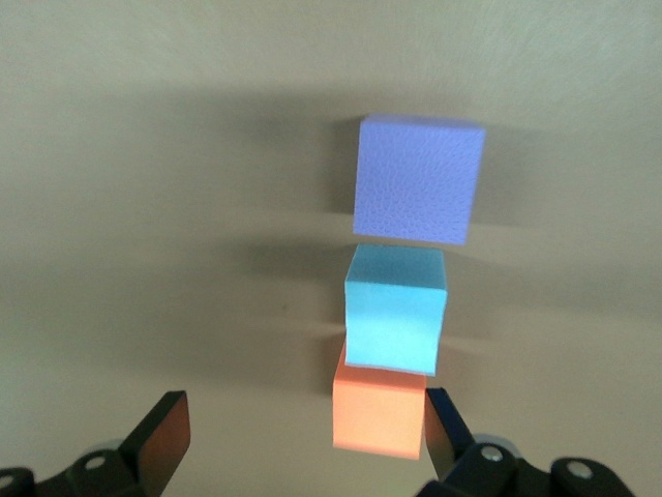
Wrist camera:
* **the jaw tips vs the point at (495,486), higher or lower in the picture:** Higher
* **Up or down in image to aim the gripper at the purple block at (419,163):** Up
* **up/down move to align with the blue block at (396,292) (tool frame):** Up by 0.027 metres
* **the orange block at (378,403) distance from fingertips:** 0.123 metres
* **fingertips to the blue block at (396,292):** 0.091 metres
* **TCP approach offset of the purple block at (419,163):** 0.047 metres
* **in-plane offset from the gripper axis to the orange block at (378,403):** Right by 0.042 metres; down by 0.056 metres
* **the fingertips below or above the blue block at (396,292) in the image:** Below
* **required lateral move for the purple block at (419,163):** Right
